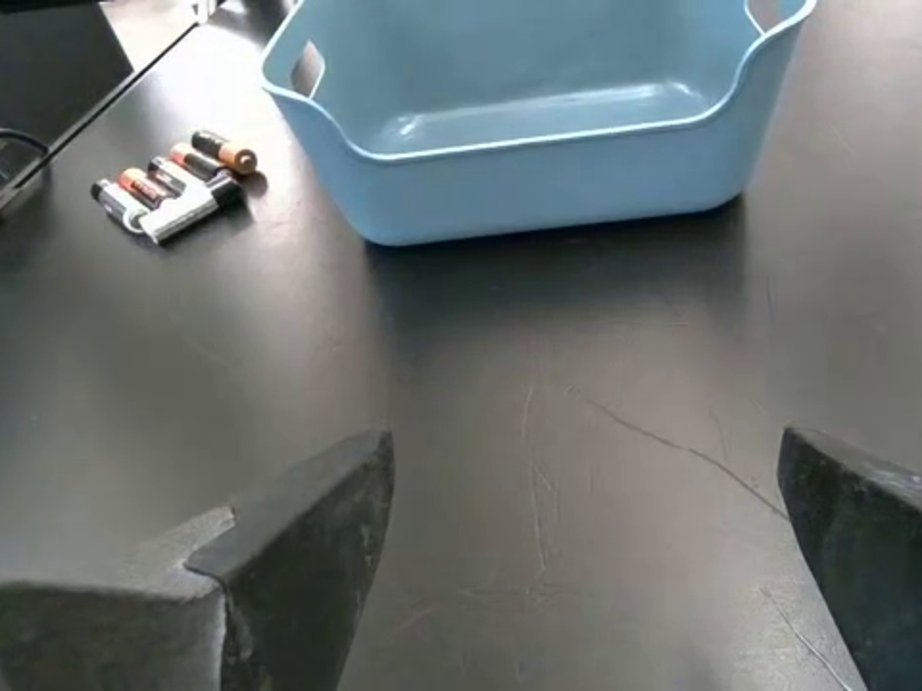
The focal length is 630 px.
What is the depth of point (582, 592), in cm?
16.6
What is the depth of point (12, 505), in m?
0.212
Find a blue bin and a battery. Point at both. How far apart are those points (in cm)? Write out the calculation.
Blue bin: at (500, 116), depth ~ 35.3 cm
Battery: at (239, 156), depth ~ 33.8 cm
Offset in the image plane ~ 14.4 cm
Depth offset = 35.3 - 33.8 = 1.5 cm
Straight-line distance = sqrt(offset in the image plane**2 + depth offset**2) = sqrt(14.4**2 + 1.5**2) = 14.5 cm
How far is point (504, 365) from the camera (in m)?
0.225
